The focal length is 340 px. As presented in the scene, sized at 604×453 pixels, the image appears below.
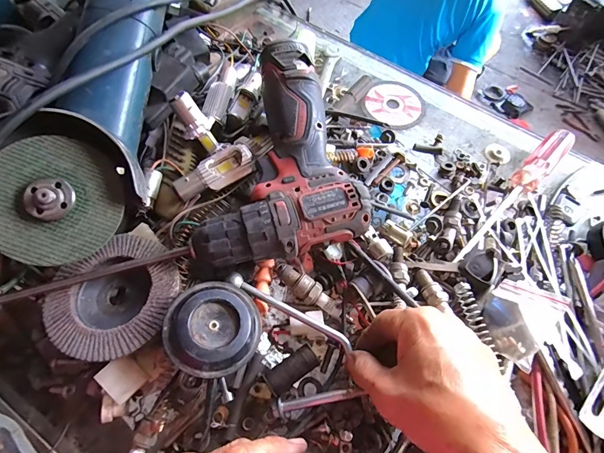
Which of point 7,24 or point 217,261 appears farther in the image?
point 7,24

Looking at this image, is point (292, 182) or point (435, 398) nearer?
point (435, 398)

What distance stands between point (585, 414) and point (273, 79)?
1.170 ft

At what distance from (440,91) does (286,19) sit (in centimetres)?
24.1

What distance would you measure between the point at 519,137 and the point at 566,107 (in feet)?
6.63

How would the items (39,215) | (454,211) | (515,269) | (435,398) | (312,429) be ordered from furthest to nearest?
(454,211) > (515,269) > (312,429) > (39,215) > (435,398)

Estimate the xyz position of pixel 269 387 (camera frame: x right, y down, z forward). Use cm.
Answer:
(-2.5, 12.2, 26.0)

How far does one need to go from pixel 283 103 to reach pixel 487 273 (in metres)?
0.23

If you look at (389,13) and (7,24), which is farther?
(389,13)

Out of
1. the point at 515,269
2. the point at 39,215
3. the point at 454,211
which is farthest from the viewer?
the point at 454,211

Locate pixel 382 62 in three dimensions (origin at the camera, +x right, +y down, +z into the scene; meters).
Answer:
(0.105, -0.214, 0.450)

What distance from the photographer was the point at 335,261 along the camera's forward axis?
301 mm

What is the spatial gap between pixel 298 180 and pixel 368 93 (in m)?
0.20

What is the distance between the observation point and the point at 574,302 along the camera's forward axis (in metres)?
0.29

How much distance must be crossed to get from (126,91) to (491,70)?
2275mm

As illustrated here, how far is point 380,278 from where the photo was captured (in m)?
0.29

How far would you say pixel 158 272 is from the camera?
0.885 ft

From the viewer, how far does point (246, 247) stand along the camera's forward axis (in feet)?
0.87

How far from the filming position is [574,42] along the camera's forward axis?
6.814ft

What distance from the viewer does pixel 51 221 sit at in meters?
0.23

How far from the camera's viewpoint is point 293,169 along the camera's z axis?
11.43 inches

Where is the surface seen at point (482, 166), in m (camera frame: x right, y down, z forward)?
(0.197, -0.066, 0.377)

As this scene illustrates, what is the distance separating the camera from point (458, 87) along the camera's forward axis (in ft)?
4.23
